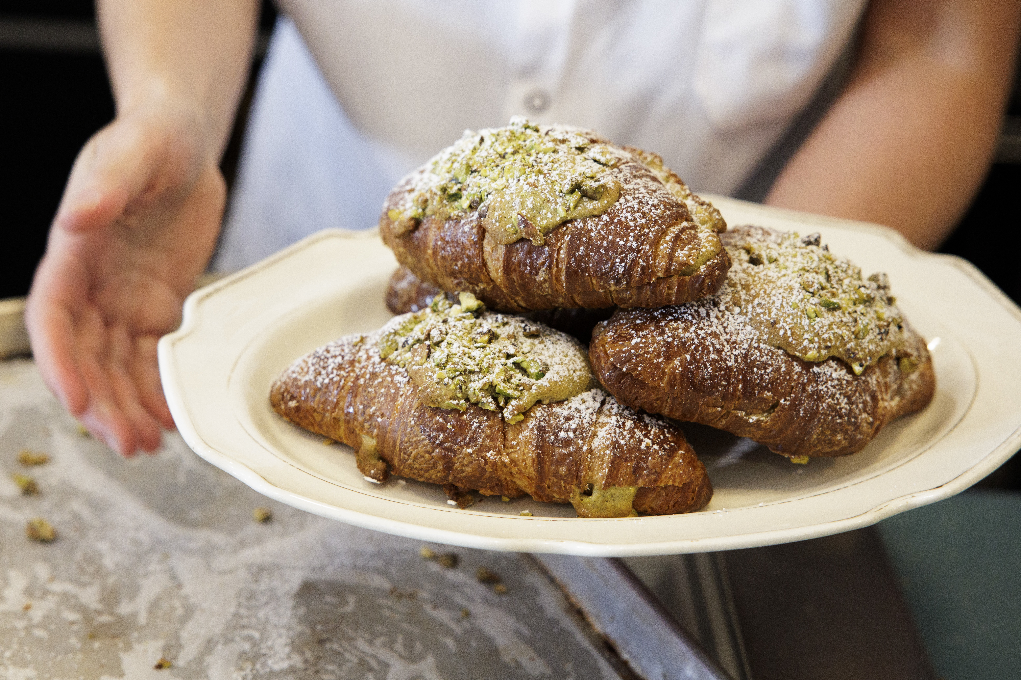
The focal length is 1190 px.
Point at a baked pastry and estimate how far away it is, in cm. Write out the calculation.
Position in the image: (490, 413)
Edges: (294, 364), (708, 477)
Apparent size = sqrt((708 - 294)^2 + (477 - 364)^2) = 429 px
Actual size ≈ 15.0 cm
Depth = focal length * actual size / apparent size = 1190 * 15.0 / 429 = 41.6 cm
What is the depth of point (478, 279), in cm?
43.4
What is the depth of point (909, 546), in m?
0.568
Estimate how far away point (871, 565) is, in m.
0.512
